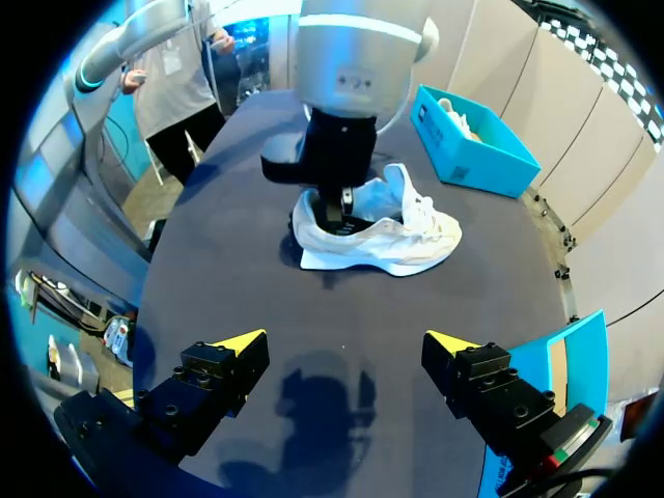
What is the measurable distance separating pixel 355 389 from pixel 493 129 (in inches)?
34.02

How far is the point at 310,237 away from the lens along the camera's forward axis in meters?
0.286

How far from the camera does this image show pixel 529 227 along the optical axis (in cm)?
46.3

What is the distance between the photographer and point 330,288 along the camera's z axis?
13.24 inches

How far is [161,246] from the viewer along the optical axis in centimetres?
33.6

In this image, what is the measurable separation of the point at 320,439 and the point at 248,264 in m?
0.299

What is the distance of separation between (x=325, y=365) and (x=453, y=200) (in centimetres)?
44.1

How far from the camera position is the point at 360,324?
0.314 meters

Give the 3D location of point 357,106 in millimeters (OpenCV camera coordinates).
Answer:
(8, -111, 136)

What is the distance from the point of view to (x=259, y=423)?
0.225 m

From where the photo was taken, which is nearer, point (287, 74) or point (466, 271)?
point (466, 271)

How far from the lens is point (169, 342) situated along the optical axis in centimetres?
25.6

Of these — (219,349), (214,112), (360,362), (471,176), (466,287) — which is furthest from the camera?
(214,112)

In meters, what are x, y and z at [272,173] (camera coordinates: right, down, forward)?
(-0.075, -0.081, 0.199)

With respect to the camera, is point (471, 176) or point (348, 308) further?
point (471, 176)

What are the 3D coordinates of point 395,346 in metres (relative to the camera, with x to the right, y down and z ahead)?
(0.073, 0.136, 0.302)

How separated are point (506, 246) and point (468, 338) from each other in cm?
25.8

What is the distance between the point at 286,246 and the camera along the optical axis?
0.364 m

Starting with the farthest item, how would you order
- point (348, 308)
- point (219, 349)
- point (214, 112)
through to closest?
point (214, 112) > point (348, 308) > point (219, 349)

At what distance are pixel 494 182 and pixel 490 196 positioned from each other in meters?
0.044

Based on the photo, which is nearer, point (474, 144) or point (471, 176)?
point (474, 144)

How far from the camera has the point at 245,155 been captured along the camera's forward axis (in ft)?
1.569

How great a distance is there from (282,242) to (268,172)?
0.181 metres
